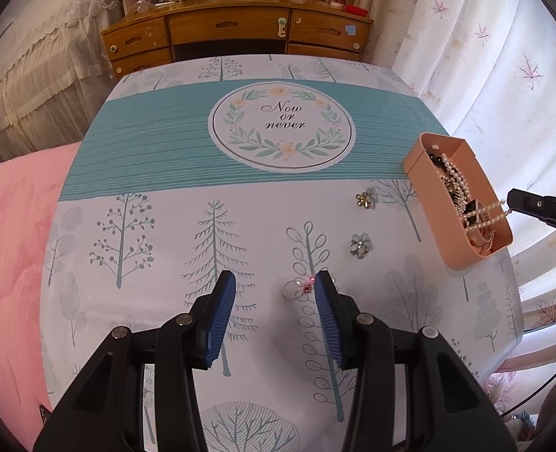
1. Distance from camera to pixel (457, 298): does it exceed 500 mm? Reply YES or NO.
NO
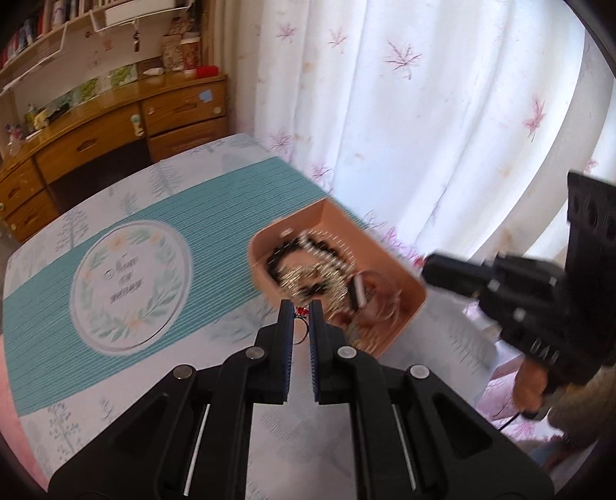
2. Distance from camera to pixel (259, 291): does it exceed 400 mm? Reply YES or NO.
NO
